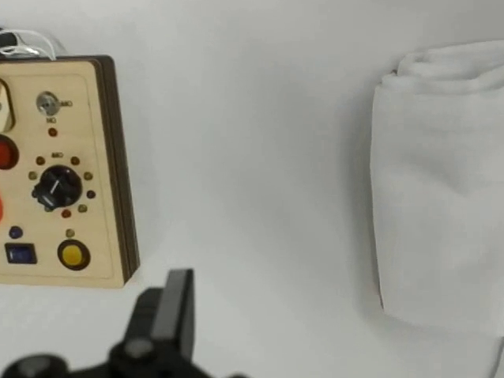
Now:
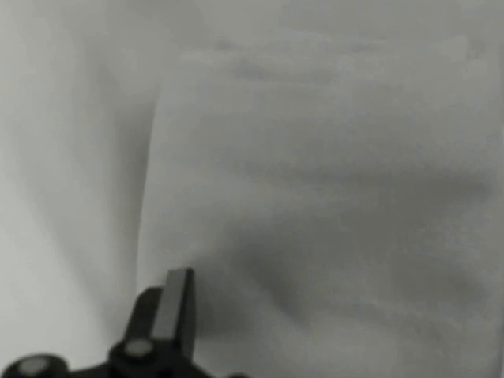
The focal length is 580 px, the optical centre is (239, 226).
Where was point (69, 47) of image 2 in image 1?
[306, 71]
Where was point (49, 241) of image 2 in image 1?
[308, 175]
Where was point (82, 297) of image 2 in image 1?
[330, 200]
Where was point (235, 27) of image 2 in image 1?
[397, 42]
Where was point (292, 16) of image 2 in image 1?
[429, 29]
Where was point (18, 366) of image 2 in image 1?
on the gripper
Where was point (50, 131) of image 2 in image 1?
[301, 117]
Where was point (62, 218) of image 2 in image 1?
[313, 161]
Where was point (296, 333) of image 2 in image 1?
[460, 197]
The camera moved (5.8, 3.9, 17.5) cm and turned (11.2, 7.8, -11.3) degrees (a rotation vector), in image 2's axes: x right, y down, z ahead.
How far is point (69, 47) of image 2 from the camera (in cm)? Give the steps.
In image 1: (306, 71)
Lens distortion: small
Without the rotation = (306, 71) rotated by (-11.2, -7.8, 11.3) degrees = (243, 196)
Parallax in x = 243 - 69 = 174 px
Pixels from centre = 243 - 239 = 4 px
Depth = (focal length × move right - pixels from centre × move ahead) / parallax = (580 × 5.8 - 4 × 17.5) / 174 = (3364 - 70) / 174 = 3294 / 174 = 18.9 cm
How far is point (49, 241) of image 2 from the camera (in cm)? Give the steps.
In image 1: (308, 175)
Lens distortion: small
Without the rotation = (308, 175) rotated by (-11.2, -7.8, 11.3) degrees = (227, 295)
Parallax in x = 227 - 49 = 178 px
Pixels from centre = 227 - 239 = -12 px
Depth = (focal length × move right - pixels from centre × move ahead) / parallax = (580 × 5.8 - (-12) × 17.5) / 178 = (3364 - (-210)) / 178 = 3574 / 178 = 20.1 cm
